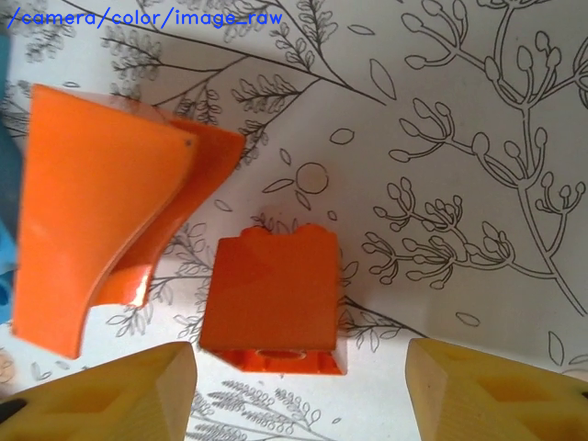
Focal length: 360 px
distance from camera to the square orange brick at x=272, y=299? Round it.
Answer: Close to 8cm.
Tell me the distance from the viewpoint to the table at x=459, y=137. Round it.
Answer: Estimated at 9cm.
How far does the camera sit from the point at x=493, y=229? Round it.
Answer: That's 9cm.
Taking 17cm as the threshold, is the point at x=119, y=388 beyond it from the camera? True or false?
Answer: false
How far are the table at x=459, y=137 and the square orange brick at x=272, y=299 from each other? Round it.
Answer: The distance is about 6cm.
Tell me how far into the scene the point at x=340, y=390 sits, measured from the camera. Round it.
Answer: Roughly 11cm.
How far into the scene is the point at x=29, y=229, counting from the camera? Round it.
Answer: Looks like 8cm.
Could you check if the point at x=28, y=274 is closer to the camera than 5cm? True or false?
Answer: false
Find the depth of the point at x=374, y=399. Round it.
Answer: About 11cm from the camera.
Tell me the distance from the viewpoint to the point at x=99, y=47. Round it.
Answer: Looks like 10cm.
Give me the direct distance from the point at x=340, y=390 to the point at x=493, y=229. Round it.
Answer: Estimated: 7cm.
